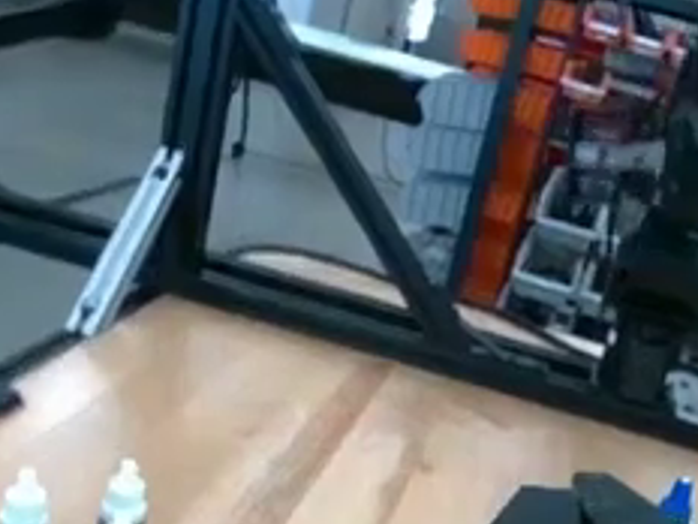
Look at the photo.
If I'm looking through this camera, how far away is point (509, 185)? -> 100.2 in
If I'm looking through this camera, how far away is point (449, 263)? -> 106.8 in
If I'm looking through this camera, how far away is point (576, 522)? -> 3.4 in
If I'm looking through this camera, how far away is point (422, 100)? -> 110.5 in
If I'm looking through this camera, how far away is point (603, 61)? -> 89.2 in
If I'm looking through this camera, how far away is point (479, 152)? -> 103.9 in
